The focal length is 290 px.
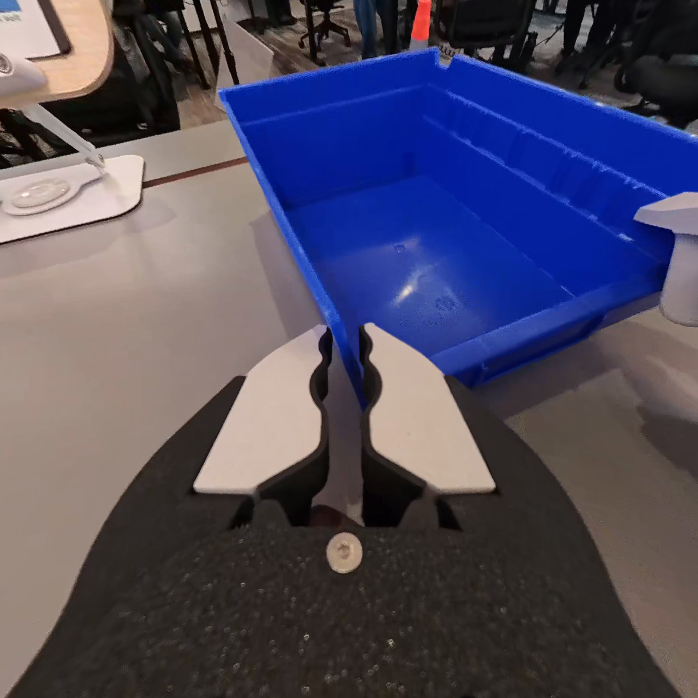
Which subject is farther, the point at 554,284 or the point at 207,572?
the point at 554,284

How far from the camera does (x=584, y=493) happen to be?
152 millimetres

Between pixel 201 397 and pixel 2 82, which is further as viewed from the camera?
pixel 2 82

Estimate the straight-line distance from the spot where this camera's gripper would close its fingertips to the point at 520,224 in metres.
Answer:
0.203

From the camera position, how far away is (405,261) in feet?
0.852

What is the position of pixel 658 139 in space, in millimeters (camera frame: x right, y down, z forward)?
(169, -114, 160)

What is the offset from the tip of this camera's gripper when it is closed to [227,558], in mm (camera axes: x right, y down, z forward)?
(-19, 44, -95)

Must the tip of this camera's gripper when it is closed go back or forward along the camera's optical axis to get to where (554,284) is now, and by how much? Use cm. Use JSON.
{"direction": "forward", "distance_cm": 8.8}

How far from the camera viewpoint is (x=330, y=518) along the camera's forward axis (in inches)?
5.98

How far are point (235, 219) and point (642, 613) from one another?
0.405 m

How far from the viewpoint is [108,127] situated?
1340 millimetres

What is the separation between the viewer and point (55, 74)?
236 mm

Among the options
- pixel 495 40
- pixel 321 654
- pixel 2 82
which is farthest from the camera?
pixel 495 40

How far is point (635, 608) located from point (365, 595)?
0.539ft

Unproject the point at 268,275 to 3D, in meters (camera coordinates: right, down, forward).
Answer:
(-0.072, -0.066, 0.263)

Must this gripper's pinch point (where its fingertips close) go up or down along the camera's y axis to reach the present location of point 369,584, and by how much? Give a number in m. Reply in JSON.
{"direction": "down", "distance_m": 0.046}

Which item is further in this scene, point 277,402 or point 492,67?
point 492,67

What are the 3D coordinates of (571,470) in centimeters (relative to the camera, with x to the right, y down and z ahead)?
(12.1, 6.6, 15.9)

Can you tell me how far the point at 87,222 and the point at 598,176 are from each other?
47.3 centimetres

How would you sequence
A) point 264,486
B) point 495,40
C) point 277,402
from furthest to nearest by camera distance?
point 495,40 → point 277,402 → point 264,486

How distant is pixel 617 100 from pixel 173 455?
11.592 ft

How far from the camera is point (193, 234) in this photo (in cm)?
30.7

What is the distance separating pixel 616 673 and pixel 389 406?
0.057 meters

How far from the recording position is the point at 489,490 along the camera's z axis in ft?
0.205

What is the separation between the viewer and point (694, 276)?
0.144 metres

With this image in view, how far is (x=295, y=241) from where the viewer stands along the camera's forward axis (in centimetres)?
13.5

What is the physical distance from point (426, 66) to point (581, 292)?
25.7 cm
